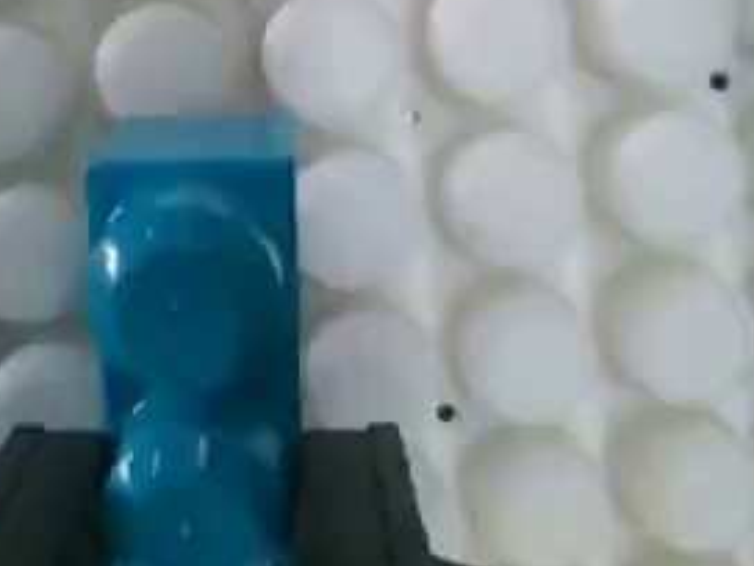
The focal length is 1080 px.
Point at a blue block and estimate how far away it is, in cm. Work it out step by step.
Pixel: (184, 481)
Endpoints: (117, 450), (292, 450)
Size in pixels = 292 - 117 = 175 px
Real size: about 2.2 cm
Depth = focal length * real size / size in pixels = 1080 * 2.2 / 175 = 13.6 cm
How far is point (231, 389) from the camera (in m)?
0.133
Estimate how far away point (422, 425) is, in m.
0.218
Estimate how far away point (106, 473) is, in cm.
13.5
